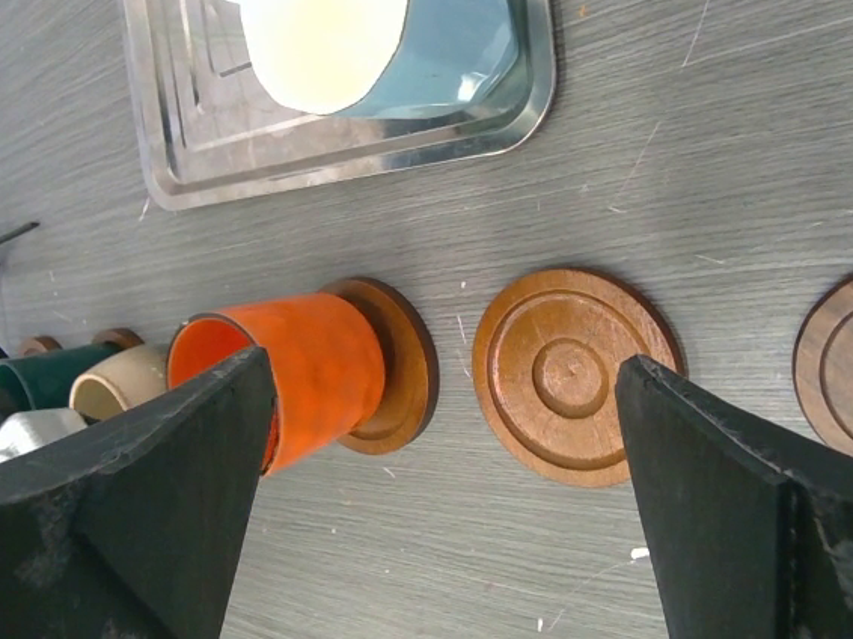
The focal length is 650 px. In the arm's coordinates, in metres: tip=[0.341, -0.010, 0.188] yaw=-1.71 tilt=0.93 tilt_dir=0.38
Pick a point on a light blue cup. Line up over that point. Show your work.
Light blue cup: at (452, 58)
Where the gripper would land: (664, 289)
Gap right in the picture ≈ -0.065 m
Gap up in the picture ≈ 0.096 m
Picture right, in the arm's axes = (cos(yaw), sin(yaw)) = (cos(-1.71), sin(-1.71)) = (-0.139, -0.990)
Picture up, in the arm's axes = (-sin(yaw), cos(yaw)) = (0.990, -0.139)
Move = gap right × picture right + gap up × picture up = -0.065 × (-0.139, -0.990) + 0.096 × (0.990, -0.139) = (0.104, 0.051) m
Target = tip + move = (0.341, -0.010) + (0.104, 0.051) = (0.445, 0.041) m
Length of the move = √(0.104² + 0.051²) = 0.116 m
Already lined up (within 0.02 m)? 0.116 ≥ 0.02, so no
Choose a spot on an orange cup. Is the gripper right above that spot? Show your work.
Orange cup: at (315, 336)
Where the gripper would land: (664, 289)
Gap right in the picture ≈ -0.161 m
Gap up in the picture ≈ -0.029 m
Picture right, in the arm's axes = (cos(yaw), sin(yaw)) = (cos(-1.71), sin(-1.71)) = (-0.139, -0.990)
Picture up, in the arm's axes = (-sin(yaw), cos(yaw)) = (0.990, -0.139)
Move = gap right × picture right + gap up × picture up = -0.161 × (-0.139, -0.990) + (-0.029) × (0.990, -0.139) = (-0.006, 0.163) m
Target = tip + move = (0.341, -0.010) + (-0.006, 0.163) = (0.335, 0.153) m
Length of the move = √((-0.006)² + 0.163²) = 0.163 m
Lined up (within 0.02 m)? 0.163 ≥ 0.02, so no
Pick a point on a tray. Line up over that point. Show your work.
Tray: at (231, 148)
Where the gripper would land: (664, 289)
Gap right in the picture ≈ -0.299 m
Gap up in the picture ≈ 0.080 m
Picture right, in the arm's axes = (cos(yaw), sin(yaw)) = (cos(-1.71), sin(-1.71)) = (-0.139, -0.990)
Picture up, in the arm's axes = (-sin(yaw), cos(yaw)) = (0.990, -0.139)
Move = gap right × picture right + gap up × picture up = -0.299 × (-0.139, -0.990) + 0.080 × (0.990, -0.139) = (0.121, 0.285) m
Target = tip + move = (0.341, -0.010) + (0.121, 0.285) = (0.462, 0.275) m
Length of the move = √(0.121² + 0.285²) = 0.310 m
Already lined up (within 0.02 m)? 0.310 ≥ 0.02, so no
